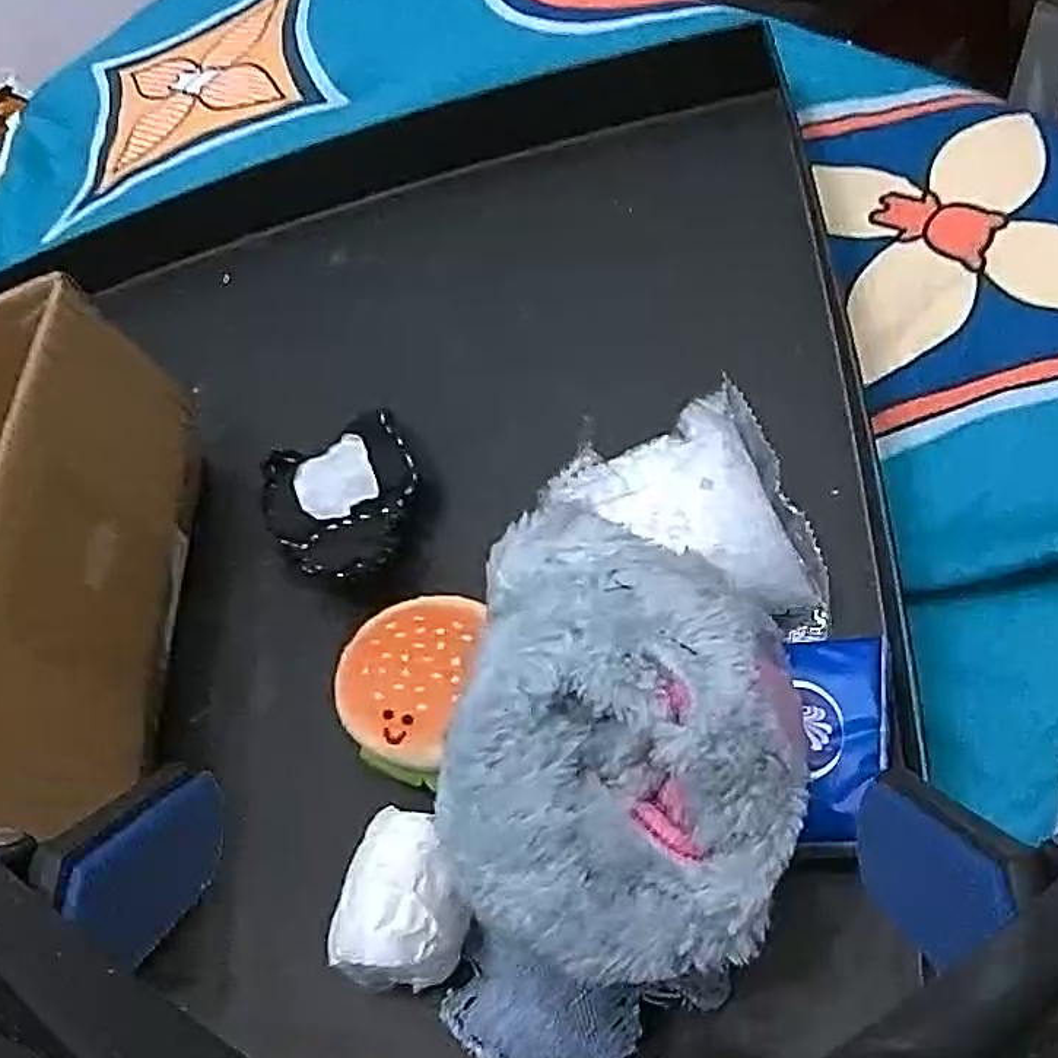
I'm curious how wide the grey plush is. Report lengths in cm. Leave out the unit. 6.6
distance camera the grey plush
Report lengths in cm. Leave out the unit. 19.0
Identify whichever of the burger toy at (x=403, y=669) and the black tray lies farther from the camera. black tray
